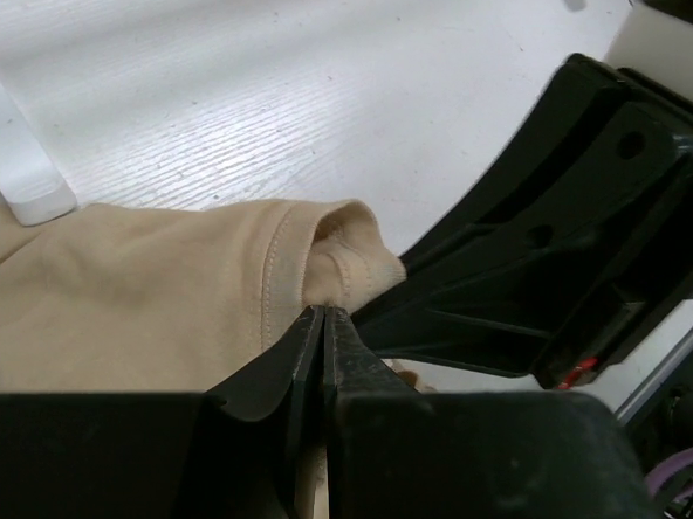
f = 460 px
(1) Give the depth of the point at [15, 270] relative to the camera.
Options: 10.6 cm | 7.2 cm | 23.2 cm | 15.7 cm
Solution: 23.2 cm
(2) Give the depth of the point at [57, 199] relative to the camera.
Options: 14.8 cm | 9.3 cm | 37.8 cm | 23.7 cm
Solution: 23.7 cm
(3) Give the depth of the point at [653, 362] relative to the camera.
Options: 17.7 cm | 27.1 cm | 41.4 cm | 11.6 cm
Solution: 41.4 cm
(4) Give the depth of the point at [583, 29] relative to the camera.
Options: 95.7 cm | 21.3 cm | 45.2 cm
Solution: 45.2 cm
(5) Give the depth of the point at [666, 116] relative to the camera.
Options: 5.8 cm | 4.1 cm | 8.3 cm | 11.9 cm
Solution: 11.9 cm
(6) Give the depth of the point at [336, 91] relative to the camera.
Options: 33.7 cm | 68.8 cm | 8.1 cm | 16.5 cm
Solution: 33.7 cm
